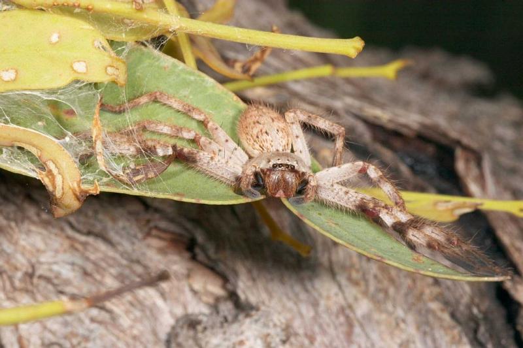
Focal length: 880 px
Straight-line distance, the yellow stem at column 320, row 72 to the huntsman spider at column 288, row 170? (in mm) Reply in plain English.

The Euclidean distance from the yellow stem at column 320, row 72 to the huntsman spider at column 288, row 170 measures 33 millimeters.

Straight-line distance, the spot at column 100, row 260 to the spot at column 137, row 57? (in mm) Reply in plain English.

The Euclidean distance from the spot at column 100, row 260 to the spot at column 137, row 57 measures 38 millimeters.

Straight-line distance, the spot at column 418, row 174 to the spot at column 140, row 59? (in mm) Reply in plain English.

The Euclidean distance from the spot at column 418, row 174 to the spot at column 140, row 59 measures 88 millimeters.

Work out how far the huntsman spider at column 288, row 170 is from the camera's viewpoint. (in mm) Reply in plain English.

The distance between the lens and the huntsman spider at column 288, row 170 is 153 millimeters.

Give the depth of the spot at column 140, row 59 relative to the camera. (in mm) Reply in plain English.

The distance from the camera to the spot at column 140, row 59 is 147 millimeters.

